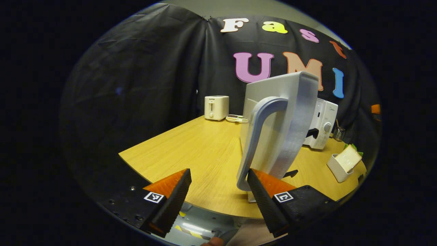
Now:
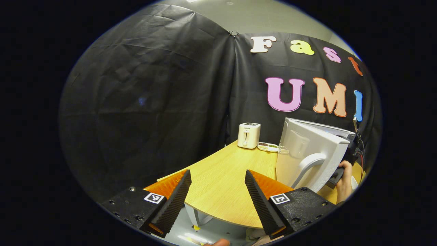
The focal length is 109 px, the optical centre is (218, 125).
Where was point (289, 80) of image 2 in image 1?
[258, 54]
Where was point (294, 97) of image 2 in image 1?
[263, 69]
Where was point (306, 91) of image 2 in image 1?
[276, 64]
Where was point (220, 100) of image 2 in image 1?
[186, 77]
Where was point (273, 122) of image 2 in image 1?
[241, 93]
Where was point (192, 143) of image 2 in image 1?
[160, 120]
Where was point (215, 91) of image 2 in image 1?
[181, 69]
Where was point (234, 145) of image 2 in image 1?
[202, 118]
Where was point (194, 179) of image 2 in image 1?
[153, 148]
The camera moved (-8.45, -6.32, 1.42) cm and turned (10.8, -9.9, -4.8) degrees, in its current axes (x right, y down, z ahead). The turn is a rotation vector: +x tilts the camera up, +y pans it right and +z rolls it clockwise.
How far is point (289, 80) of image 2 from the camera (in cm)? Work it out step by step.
Same point in image 1: (258, 54)
Lens distortion: too large to triangulate
Estimated depth ≈ 62.5 cm
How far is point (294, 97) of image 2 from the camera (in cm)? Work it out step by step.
Same point in image 1: (263, 69)
Lens distortion: too large to triangulate
Estimated depth ≈ 62.3 cm
